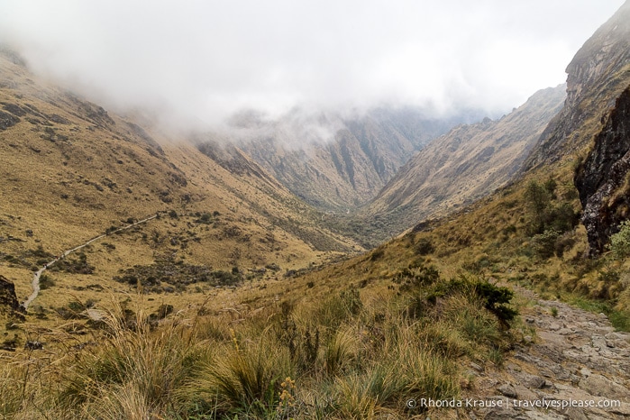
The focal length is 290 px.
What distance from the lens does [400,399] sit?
2805mm

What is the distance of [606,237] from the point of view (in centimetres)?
1028

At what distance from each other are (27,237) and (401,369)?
275ft

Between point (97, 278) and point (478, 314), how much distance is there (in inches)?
2761

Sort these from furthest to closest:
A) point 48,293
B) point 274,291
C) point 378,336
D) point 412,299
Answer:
1. point 48,293
2. point 274,291
3. point 412,299
4. point 378,336

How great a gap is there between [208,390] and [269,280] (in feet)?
238

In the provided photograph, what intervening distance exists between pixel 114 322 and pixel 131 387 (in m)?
0.94

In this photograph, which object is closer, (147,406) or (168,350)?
(147,406)

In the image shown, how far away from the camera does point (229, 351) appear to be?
313 cm

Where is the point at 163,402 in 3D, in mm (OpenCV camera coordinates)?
(-1423, 1808, 2680)

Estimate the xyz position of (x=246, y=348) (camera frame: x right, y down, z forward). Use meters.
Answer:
(-0.76, 1.53, 3.15)

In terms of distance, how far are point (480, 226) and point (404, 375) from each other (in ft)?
79.7

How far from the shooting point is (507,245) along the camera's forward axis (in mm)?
17719

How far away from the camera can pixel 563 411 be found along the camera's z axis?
121 inches

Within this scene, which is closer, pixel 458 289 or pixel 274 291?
pixel 458 289

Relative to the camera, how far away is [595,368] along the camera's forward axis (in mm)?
4336

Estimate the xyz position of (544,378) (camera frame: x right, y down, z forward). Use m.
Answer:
(3.07, 2.26, 3.81)

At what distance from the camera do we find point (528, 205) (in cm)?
1969

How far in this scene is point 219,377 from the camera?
8.84 feet

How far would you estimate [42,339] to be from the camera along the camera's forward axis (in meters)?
3.14

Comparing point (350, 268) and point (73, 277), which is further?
point (73, 277)

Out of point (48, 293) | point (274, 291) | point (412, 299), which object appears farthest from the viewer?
point (48, 293)

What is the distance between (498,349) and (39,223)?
90.5 metres
